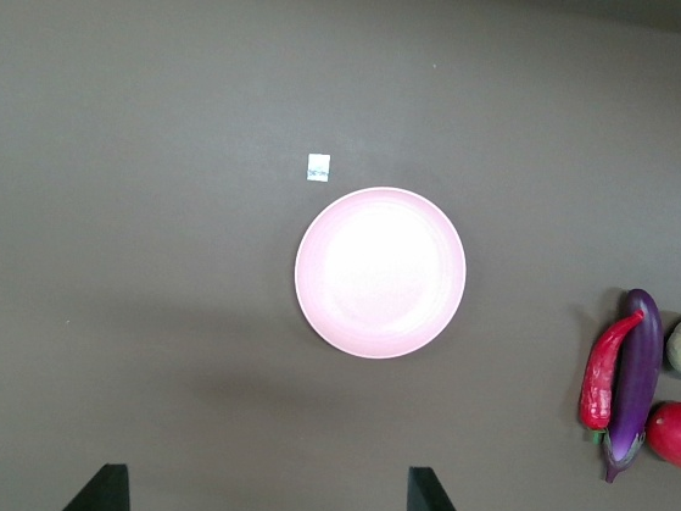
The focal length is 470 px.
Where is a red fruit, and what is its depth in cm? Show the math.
Location: (665, 429)
Edge pixels: (665, 404), (665, 459)
Span in pixels = 459 - 404 = 55 px
Real span: about 6.6 cm
Depth = focal length * real span / span in pixels = 470 * 6.6 / 55 = 56.4 cm
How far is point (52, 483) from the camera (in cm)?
59.7
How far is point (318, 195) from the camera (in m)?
0.552
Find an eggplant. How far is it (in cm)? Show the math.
Location: (643, 344)
Edge pixels: (622, 469), (648, 294)
Span in pixels = sqrt((648 - 622)^2 + (469 - 294)^2) = 177 px
Real span: about 22.1 cm
Depth = focal length * real span / span in pixels = 470 * 22.1 / 177 = 58.7 cm
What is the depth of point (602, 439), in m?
0.608
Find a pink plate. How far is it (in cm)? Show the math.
Location: (381, 265)
Edge pixels: (295, 273), (464, 273)
Span in pixels = 464 - 295 = 169 px
Real span: about 19.8 cm
Depth = focal length * real span / span in pixels = 470 * 19.8 / 169 = 55.1 cm
